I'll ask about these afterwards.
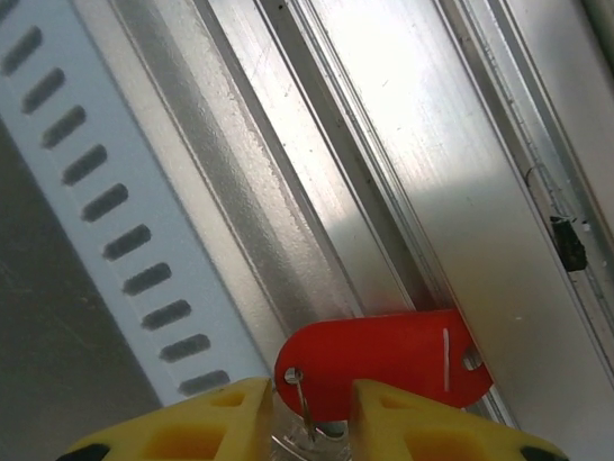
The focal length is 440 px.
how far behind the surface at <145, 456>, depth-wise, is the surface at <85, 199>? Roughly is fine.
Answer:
About 5 cm.
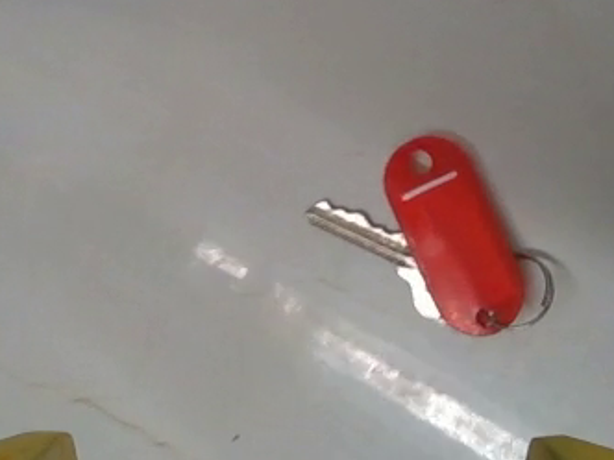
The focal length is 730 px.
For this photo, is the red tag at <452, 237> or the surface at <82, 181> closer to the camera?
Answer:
The red tag at <452, 237>.
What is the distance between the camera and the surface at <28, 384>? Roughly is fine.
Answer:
About 25 cm.
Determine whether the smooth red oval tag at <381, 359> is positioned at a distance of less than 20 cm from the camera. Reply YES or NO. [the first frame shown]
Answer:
YES.
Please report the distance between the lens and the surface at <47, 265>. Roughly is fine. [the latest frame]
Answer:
About 24 cm.
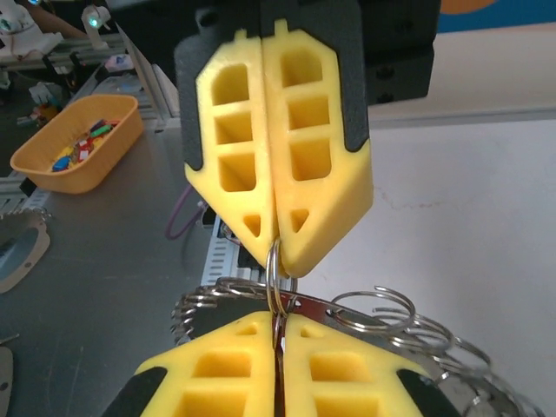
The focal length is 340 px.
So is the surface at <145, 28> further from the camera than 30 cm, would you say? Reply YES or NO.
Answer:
NO.
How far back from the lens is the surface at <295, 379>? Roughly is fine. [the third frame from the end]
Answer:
About 9 cm.
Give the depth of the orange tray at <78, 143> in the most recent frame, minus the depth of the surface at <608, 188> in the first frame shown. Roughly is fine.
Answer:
64 cm.
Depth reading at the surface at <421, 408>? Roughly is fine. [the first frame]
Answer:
About 8 cm.
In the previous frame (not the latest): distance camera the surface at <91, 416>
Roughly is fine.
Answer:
About 24 cm.
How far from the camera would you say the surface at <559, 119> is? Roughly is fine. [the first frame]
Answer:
About 7 cm.
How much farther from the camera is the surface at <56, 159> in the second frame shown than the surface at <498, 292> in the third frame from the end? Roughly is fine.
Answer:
15 cm.
